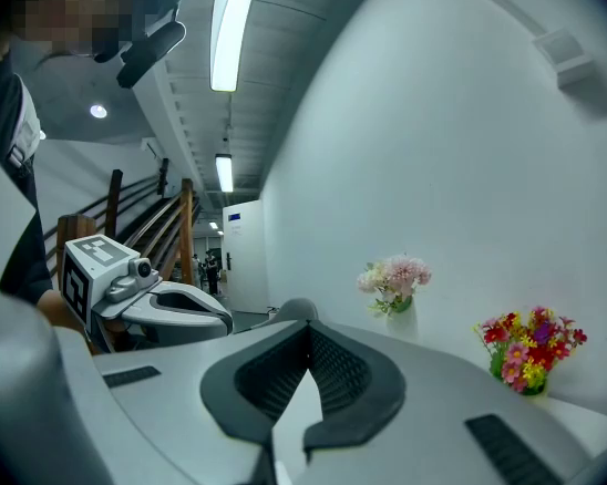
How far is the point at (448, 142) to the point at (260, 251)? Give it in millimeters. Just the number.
2837

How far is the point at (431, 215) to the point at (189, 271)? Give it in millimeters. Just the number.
2995

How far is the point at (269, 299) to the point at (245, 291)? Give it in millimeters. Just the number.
516

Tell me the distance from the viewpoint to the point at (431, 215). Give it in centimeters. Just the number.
33.3

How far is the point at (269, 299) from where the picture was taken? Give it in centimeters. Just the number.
278.8

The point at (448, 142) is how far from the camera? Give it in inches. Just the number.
10.4

